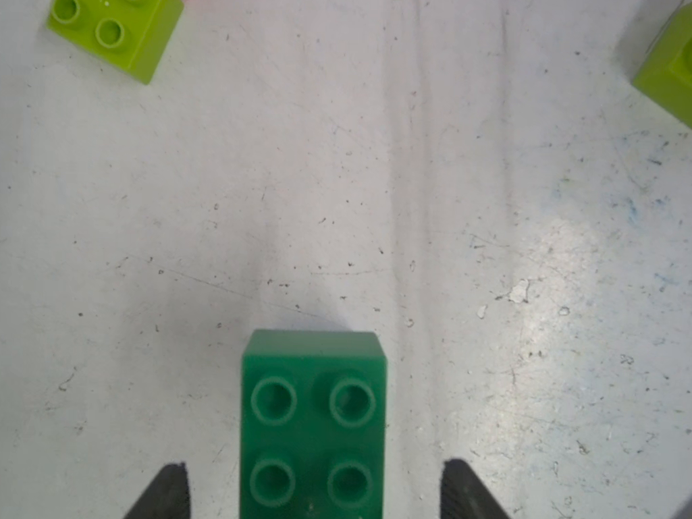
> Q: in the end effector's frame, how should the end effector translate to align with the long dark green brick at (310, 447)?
right: 0.1 cm, then up: 0.9 cm
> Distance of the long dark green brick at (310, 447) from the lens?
9.1 cm
